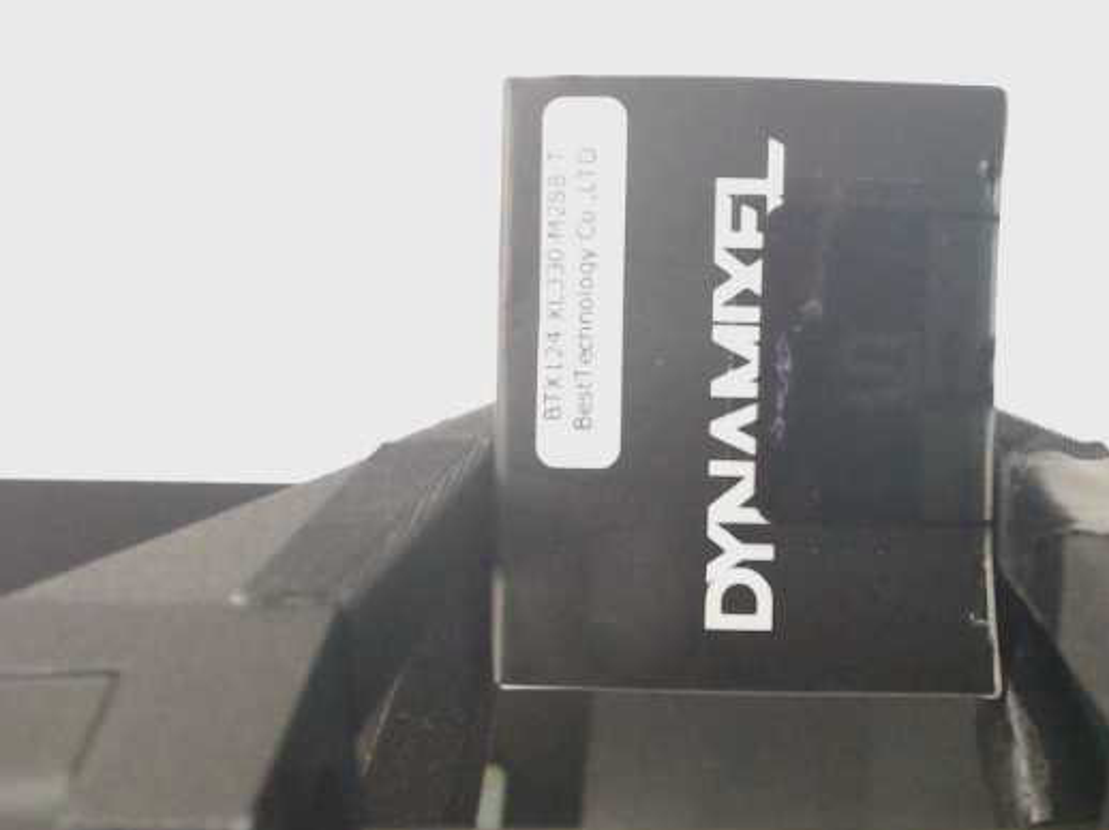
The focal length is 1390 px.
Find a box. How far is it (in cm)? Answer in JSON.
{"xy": [743, 409], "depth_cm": 14.0}
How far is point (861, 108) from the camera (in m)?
0.140
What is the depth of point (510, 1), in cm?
21.5
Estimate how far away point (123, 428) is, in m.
0.220
